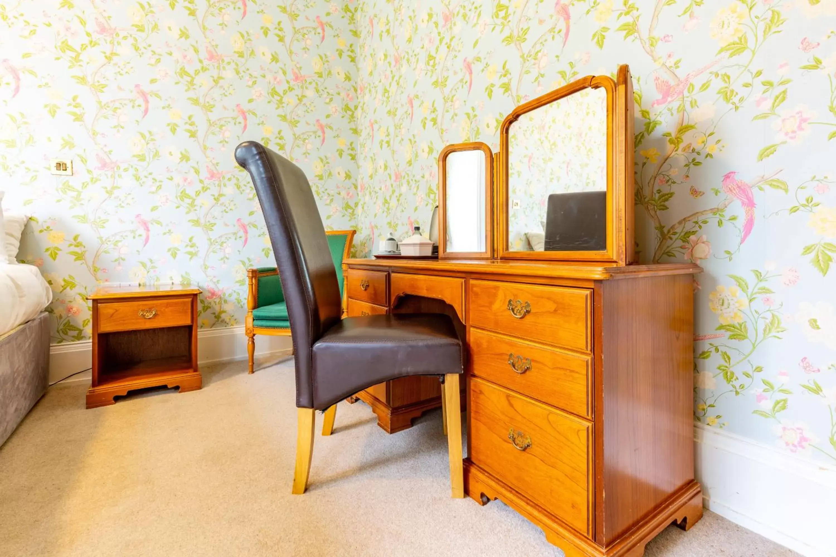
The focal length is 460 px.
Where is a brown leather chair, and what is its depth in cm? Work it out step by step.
Location: (333, 336)
Edges: (240, 146), (453, 494)
Size in the image = sqrt((453 - 240)^2 + (494 - 146)^2) = 408 px
Real size ≈ 121.8 cm
Distance from the camera = focal length * real size / size in the image = 460 * 121.8 / 408 = 137.3 cm
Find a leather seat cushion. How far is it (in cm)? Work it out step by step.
Location: (381, 353)
Edges: (314, 368), (456, 333)
Size in the image = sqrt((456 - 314)^2 + (368 - 333)^2) = 146 px
Real size ≈ 43.6 cm
Distance from the camera = focal length * real size / size in the image = 460 * 43.6 / 146 = 137.4 cm
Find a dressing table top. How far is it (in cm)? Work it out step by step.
Location: (531, 266)
Edges: (345, 261), (701, 271)
Size in the image = sqrt((701 - 345)^2 + (271 - 261)^2) = 356 px
Real size ≈ 91.1 cm
Distance from the camera = focal length * real size / size in the image = 460 * 91.1 / 356 = 117.7 cm
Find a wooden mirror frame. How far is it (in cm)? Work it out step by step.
Location: (614, 171)
Edges: (572, 260), (604, 76)
Size in the image = sqrt((604 - 572)^2 + (260 - 76)^2) = 187 px
Real size ≈ 51.4 cm
Distance from the camera = focal length * real size / size in the image = 460 * 51.4 / 187 = 126.4 cm
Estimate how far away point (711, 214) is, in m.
1.348
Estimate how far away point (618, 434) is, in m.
1.098
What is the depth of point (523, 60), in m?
1.887
